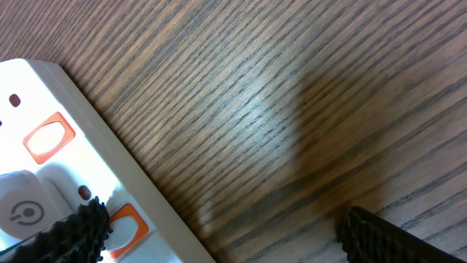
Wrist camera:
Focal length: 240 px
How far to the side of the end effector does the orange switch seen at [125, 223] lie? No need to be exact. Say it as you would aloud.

left five centimetres

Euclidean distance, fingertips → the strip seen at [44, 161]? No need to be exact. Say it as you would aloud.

nine centimetres

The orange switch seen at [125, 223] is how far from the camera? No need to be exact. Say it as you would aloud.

ten centimetres

